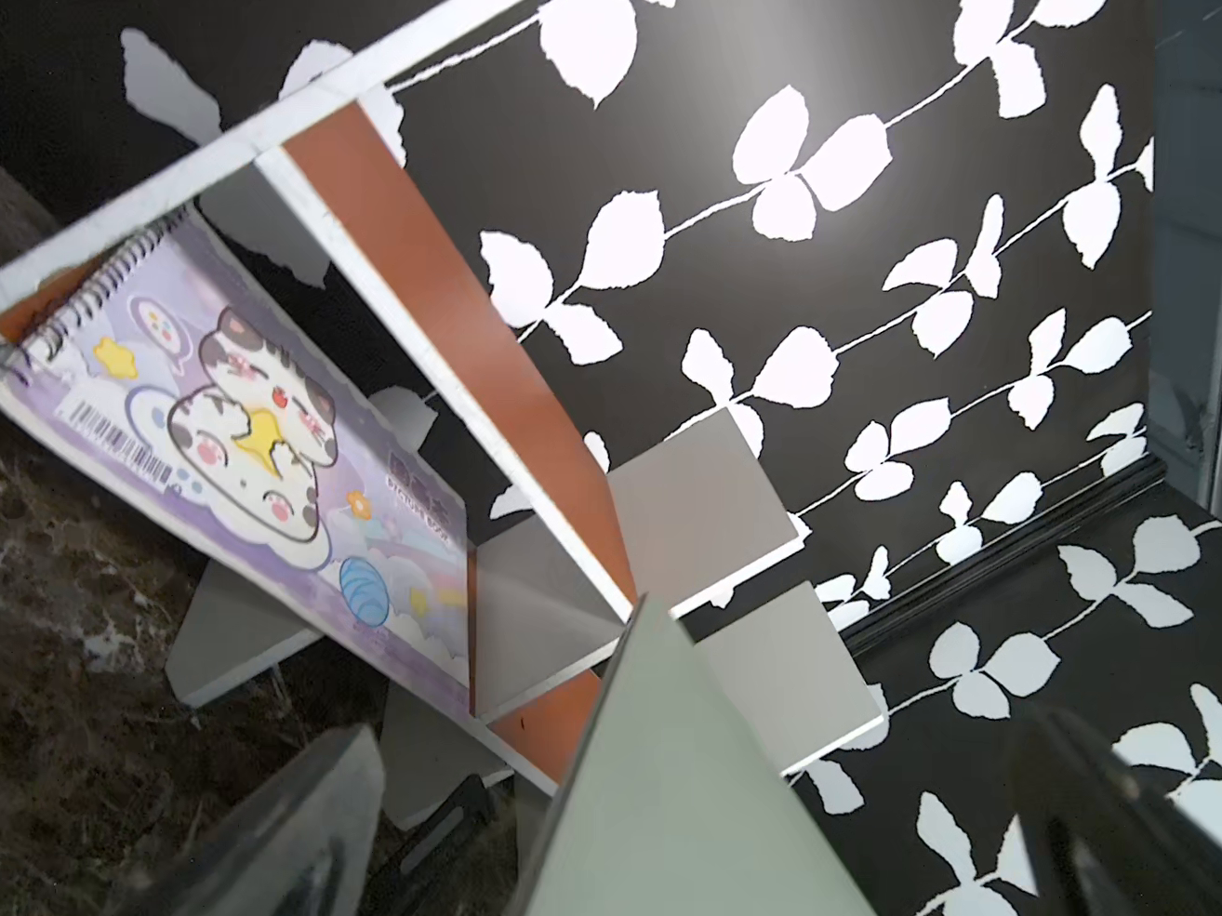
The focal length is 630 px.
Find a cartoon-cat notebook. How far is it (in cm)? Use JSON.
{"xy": [169, 383], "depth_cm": 29.0}
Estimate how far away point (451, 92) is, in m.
0.505
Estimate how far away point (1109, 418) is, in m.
0.906
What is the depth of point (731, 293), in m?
0.654
